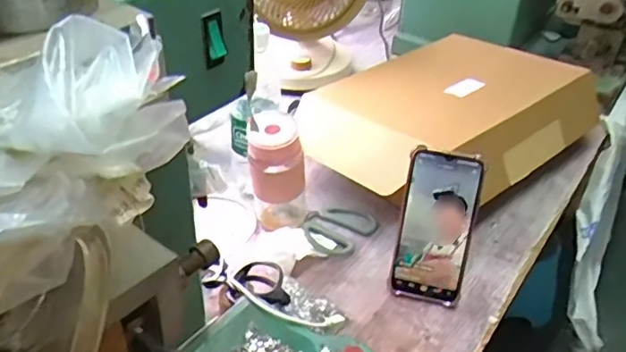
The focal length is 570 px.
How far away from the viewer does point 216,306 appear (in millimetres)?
612

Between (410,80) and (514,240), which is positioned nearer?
(514,240)

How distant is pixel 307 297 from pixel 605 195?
2.039 feet

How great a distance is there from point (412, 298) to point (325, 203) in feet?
0.624

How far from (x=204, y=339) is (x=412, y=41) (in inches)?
32.77

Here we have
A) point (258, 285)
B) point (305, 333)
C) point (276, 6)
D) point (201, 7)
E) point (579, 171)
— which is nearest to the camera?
point (201, 7)

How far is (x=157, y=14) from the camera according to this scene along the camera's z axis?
27.5cm

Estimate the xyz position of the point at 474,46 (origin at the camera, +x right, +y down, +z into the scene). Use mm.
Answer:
(293, -237, 1033)

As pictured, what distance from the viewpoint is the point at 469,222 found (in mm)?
610

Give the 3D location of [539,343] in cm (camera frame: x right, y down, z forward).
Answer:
(61.0, 45.1, 152.9)

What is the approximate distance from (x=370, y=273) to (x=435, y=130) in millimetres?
642

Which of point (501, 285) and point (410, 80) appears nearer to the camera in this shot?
point (501, 285)

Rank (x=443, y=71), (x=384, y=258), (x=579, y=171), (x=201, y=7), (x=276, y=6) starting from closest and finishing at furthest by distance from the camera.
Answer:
1. (x=201, y=7)
2. (x=384, y=258)
3. (x=579, y=171)
4. (x=276, y=6)
5. (x=443, y=71)

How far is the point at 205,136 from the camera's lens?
86.3 centimetres

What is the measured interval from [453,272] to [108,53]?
0.552 m

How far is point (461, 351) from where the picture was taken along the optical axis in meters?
0.587

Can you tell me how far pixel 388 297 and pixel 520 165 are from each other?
35.2cm

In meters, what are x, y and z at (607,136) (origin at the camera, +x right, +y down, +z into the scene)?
(0.494, -0.067, 0.953)

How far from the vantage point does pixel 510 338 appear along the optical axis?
5.005 ft

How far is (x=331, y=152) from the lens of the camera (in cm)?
74.6

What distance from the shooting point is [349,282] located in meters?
0.659

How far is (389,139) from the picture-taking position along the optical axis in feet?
2.335

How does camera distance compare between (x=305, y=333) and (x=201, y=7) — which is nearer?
(x=201, y=7)
